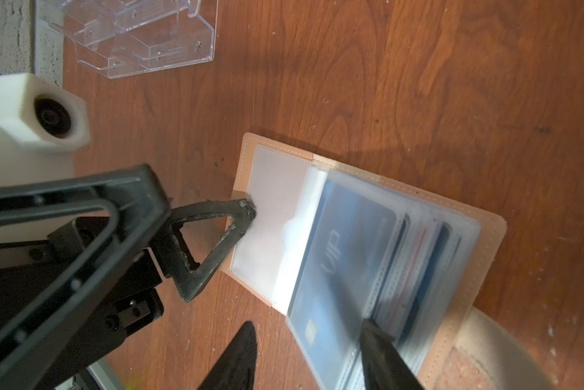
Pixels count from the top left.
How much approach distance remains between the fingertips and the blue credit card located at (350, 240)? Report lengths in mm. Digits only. 31
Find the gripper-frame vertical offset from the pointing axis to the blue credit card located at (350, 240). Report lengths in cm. up 2.2
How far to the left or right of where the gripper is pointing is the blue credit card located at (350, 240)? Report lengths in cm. right 1.9
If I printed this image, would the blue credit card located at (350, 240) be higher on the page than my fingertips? yes
